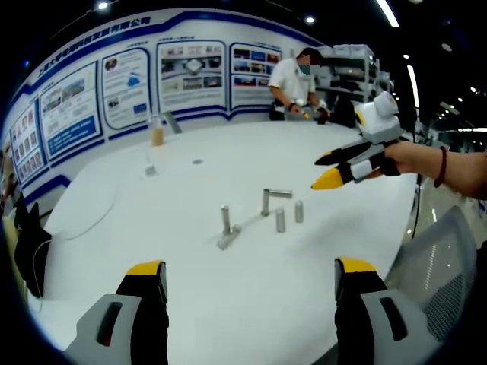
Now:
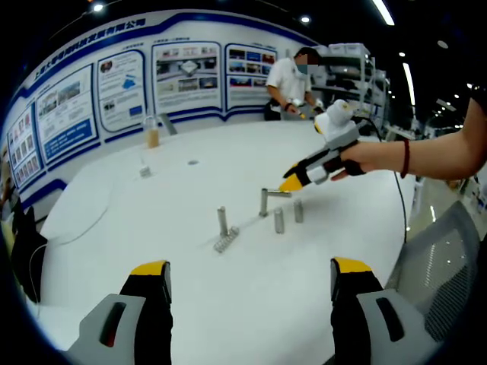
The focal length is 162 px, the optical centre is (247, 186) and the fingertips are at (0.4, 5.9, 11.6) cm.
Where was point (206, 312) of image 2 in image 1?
[207, 307]
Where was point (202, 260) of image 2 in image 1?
[204, 257]
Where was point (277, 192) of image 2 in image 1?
[279, 192]
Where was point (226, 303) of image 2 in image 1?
[227, 298]
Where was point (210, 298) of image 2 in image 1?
[211, 293]
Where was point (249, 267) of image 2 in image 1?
[251, 264]
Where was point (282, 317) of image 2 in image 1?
[282, 313]
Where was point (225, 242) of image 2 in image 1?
[228, 239]
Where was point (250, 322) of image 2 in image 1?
[250, 316]
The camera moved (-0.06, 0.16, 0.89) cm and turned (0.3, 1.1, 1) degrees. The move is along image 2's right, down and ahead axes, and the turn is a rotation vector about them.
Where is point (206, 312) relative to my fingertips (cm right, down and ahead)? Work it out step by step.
Same point in image 1: (207, 307)
Lens distortion: too large to triangulate
Depth ≈ 14.9 cm
Right of the camera ≈ -5.0 cm
Down from the camera ≈ 15.5 cm
Offset = (right, down, depth) - fingertips = (-5.0, 15.5, 14.9) - (0.4, 5.9, 11.6) = (-5.4, 9.6, 3.3) cm
Would closing now pinch that exact spot? no
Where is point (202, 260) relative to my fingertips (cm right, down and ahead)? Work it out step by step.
Same point in image 1: (204, 257)
Lens distortion: small
Without the rotation = (204, 257) rotated by (-0.3, -1.1, -1) degrees = (202, 259)
Disparity in y = 259 - 260 = -1 px, too small to triangulate
Depth ≈ 21.9 cm
Right of the camera ≈ -6.8 cm
Down from the camera ≈ 11.1 cm
Offset = (right, down, depth) - fingertips = (-6.8, 11.1, 21.9) - (0.4, 5.9, 11.6) = (-7.2, 5.2, 10.3) cm
Would closing now pinch that exact spot? no
